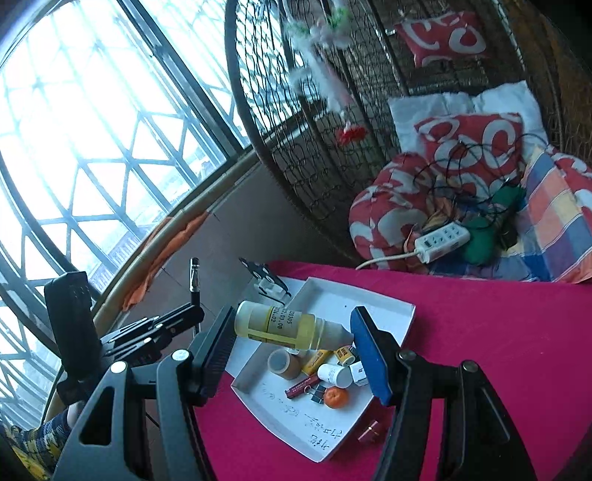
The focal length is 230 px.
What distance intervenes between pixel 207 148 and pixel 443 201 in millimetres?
790

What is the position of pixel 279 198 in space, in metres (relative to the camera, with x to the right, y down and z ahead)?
(-0.053, -0.134, 0.726)

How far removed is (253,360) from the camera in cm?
42.1

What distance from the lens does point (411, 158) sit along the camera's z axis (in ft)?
1.985

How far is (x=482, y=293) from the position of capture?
0.296 metres

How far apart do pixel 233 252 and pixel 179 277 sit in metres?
0.167

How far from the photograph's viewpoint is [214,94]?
0.757 meters

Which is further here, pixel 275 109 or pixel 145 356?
pixel 275 109

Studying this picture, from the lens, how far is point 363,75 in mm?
628

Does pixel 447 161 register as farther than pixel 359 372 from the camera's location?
Yes

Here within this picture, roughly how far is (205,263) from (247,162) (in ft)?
1.094

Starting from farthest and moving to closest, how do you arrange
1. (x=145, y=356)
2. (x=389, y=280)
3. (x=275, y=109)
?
(x=275, y=109), (x=389, y=280), (x=145, y=356)

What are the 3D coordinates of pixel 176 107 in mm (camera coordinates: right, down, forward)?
(-426, -486, 643)

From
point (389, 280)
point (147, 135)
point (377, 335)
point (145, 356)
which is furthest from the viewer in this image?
point (147, 135)

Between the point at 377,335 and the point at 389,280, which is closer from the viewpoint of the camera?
the point at 377,335

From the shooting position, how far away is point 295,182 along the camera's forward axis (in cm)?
53.9

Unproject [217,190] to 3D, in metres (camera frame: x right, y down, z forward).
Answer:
(-0.220, -0.142, 0.605)

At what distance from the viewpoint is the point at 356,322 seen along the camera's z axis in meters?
0.110

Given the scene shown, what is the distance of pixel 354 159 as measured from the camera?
25.98 inches

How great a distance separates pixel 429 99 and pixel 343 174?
0.443 metres

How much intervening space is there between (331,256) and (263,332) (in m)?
0.805

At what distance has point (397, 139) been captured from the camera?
702mm

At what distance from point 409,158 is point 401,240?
12.50 inches
